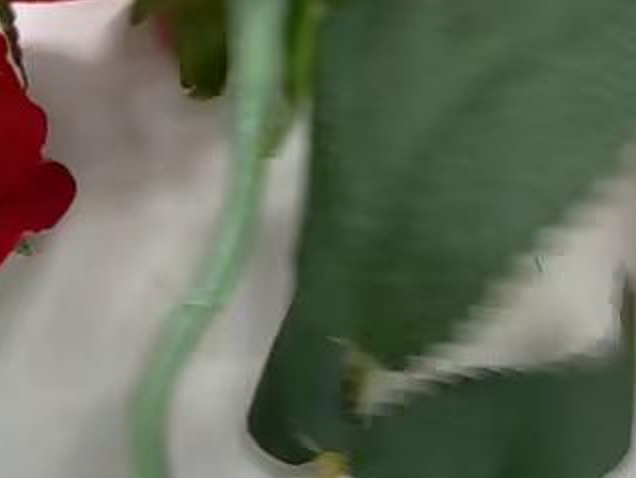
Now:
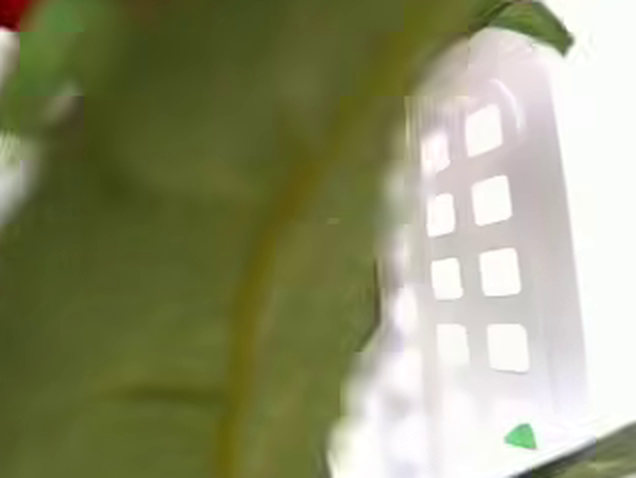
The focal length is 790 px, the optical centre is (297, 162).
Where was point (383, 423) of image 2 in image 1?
out of view
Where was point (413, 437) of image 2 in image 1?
out of view
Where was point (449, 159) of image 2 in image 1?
out of view
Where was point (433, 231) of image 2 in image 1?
out of view
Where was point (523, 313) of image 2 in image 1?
out of view
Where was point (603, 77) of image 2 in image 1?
out of view
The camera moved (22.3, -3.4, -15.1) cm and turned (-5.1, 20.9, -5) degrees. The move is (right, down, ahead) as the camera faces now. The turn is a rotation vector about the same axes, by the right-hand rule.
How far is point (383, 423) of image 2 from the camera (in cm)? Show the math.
Same point in image 1: out of view, so can't triangulate
Depth ≈ 31.8 cm
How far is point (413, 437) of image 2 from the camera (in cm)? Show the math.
Same point in image 1: out of view, so can't triangulate
Depth ≈ 31.5 cm
